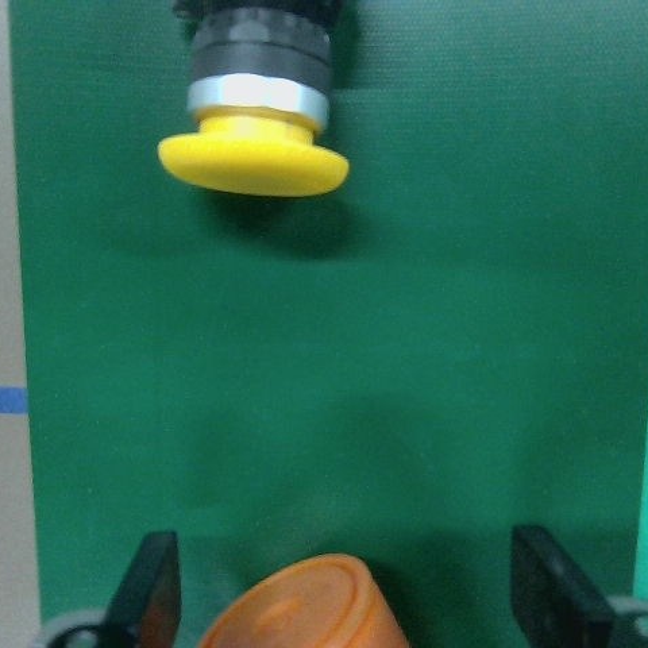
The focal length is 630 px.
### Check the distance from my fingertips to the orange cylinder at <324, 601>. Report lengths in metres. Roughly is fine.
0.03 metres

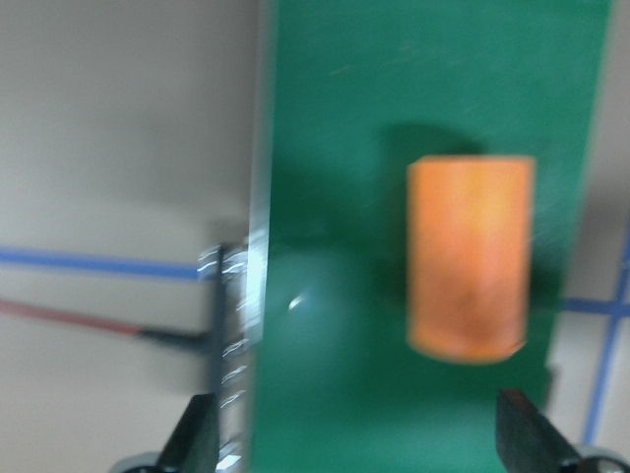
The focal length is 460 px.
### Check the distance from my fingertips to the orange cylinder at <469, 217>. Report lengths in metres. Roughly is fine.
0.10 metres

